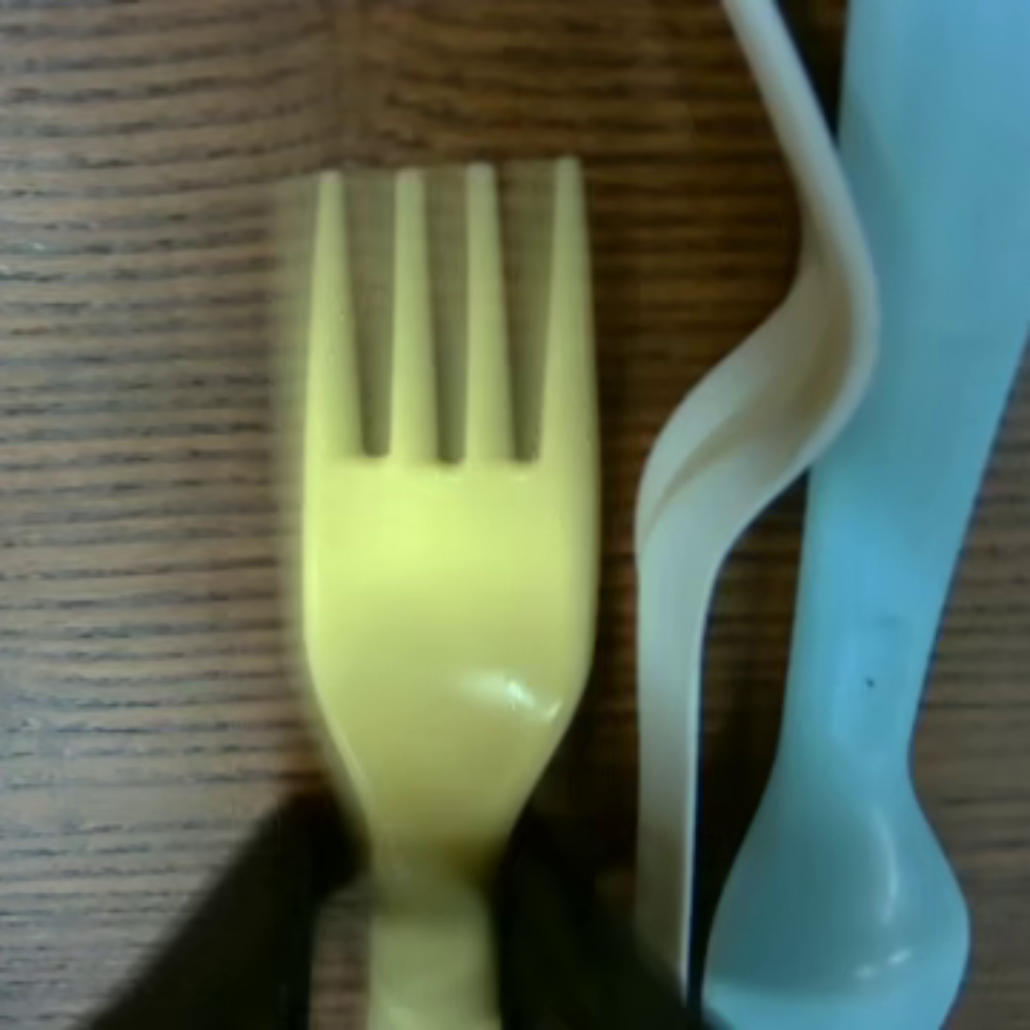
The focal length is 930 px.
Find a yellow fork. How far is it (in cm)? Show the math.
Position in the image: (447, 556)
Opposite edges: (301, 595), (593, 595)
Size in the image = 593 - 301 = 292 px
Physical size ≈ 2.5 cm
Depth = focal length × physical size / size in the image = 930 × 2.5 / 292 = 8.0 cm
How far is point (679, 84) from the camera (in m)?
0.072
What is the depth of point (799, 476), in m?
0.082
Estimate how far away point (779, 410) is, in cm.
7.2
